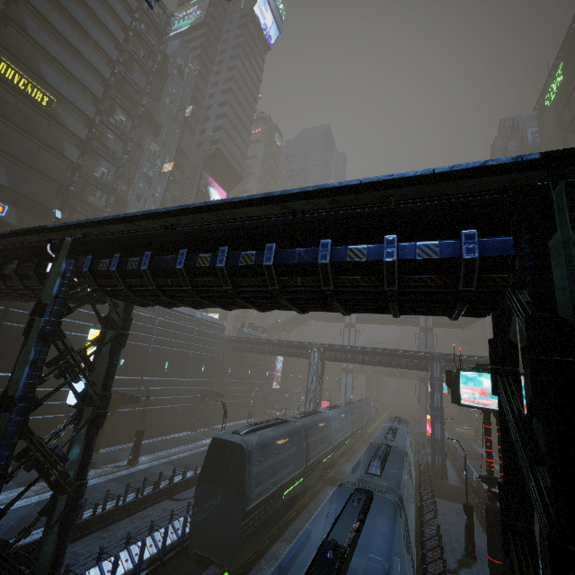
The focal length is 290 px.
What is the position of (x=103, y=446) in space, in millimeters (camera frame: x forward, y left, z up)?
(24844, 15877, -13703)

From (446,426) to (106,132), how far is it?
88.5m

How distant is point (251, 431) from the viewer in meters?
15.2

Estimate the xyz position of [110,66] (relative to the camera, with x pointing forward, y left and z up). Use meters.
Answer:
(36.88, 22.64, 28.29)

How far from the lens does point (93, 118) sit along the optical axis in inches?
1344

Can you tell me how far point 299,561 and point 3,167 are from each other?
38.3 m

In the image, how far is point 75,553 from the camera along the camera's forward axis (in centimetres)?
1199

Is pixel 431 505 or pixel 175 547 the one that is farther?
pixel 431 505

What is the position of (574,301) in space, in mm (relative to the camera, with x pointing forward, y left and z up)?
(4492, -4485, -218)

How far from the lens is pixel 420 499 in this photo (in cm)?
1941

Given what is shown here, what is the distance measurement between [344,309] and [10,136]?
3629cm

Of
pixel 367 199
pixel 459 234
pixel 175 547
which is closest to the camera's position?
pixel 459 234

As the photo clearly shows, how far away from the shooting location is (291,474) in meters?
17.9

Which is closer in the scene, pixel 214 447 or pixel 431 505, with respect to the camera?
pixel 214 447

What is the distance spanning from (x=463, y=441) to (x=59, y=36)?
80.1 m

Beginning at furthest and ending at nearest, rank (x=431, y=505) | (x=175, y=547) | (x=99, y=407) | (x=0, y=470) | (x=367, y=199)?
1. (x=431, y=505)
2. (x=175, y=547)
3. (x=99, y=407)
4. (x=0, y=470)
5. (x=367, y=199)

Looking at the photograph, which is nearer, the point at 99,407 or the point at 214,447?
the point at 99,407

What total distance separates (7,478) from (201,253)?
9732mm

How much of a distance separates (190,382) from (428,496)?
84.7 ft

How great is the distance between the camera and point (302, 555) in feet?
51.0

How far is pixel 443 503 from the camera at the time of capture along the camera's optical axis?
875 inches

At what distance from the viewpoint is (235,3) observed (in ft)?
212

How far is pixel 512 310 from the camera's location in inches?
217
